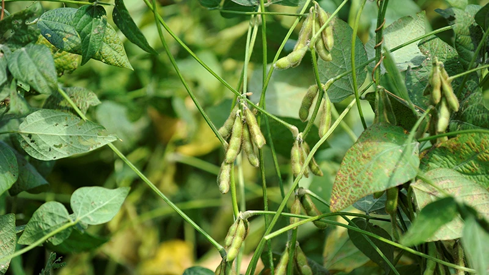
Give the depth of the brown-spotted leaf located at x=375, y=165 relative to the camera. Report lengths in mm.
Roughly 545 mm.
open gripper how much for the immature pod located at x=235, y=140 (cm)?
I'd say 1.0 cm.
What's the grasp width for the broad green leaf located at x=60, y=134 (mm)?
My estimate is 41 mm.
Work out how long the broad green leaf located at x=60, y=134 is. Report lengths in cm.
It comes to about 8.7 cm.
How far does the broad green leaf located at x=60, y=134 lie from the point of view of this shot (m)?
Depth: 0.620 m.
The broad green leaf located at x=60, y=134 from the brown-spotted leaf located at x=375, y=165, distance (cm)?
They're about 27.5 cm apart.
